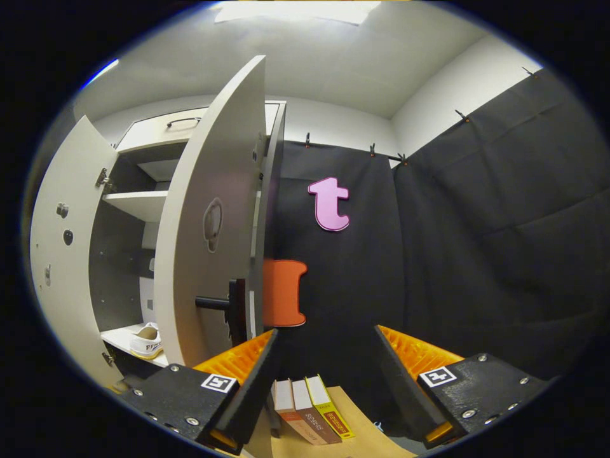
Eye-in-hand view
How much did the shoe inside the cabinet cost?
I can't tell what the shoe cost from a photo.
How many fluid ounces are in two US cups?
There are 16 US fluid ounces in two US cups.
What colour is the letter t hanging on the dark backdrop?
Pink
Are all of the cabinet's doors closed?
No, the cabinet has doors standing open.
Which of the point at column 395, row 327 and the dark handle at column 225, row 304 is the camera farther from?
the point at column 395, row 327
